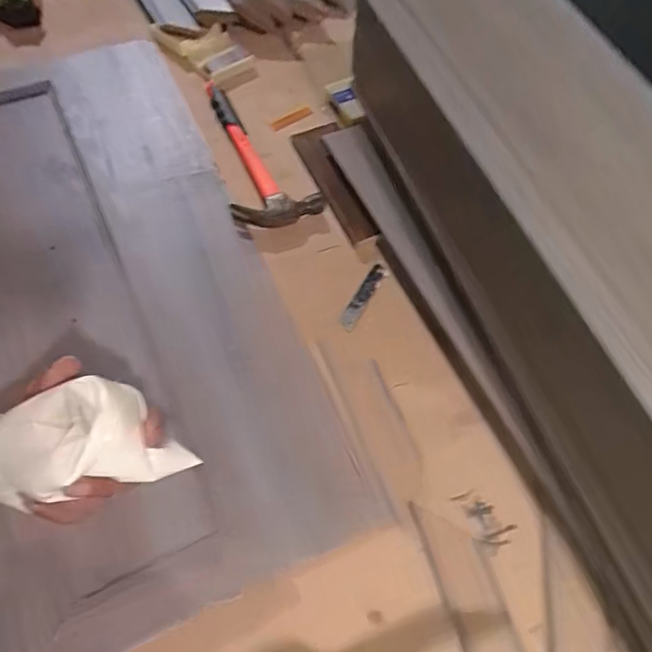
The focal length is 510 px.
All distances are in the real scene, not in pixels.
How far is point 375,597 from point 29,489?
0.909 feet

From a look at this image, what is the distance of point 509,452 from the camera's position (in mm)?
491

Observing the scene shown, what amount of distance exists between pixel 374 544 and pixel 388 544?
1.2 centimetres

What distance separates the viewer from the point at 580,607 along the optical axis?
1.378 feet

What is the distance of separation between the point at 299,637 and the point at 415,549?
11.7cm

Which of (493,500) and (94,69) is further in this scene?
(94,69)

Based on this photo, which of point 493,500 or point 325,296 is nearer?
point 493,500

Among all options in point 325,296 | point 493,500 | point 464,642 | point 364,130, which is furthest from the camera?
point 364,130

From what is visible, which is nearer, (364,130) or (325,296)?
(325,296)

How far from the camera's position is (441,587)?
42.3 cm

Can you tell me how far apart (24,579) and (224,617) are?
6.49 inches

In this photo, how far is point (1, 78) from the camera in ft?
2.17

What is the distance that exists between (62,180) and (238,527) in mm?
430

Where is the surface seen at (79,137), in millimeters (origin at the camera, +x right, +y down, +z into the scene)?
(-279, -214, 582)

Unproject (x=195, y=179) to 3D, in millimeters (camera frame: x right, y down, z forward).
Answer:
(-153, -172, 602)

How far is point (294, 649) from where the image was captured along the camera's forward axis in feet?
1.31

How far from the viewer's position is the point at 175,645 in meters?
0.39

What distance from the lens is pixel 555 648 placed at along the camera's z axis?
0.40 meters

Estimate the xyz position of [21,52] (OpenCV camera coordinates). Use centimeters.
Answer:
(-40.6, -36.5, 68.6)

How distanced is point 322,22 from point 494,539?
71.8cm

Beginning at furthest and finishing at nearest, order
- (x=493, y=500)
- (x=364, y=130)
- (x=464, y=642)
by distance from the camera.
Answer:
(x=364, y=130) → (x=493, y=500) → (x=464, y=642)

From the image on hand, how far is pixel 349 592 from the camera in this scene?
1.379ft

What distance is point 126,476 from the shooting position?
0.32 m
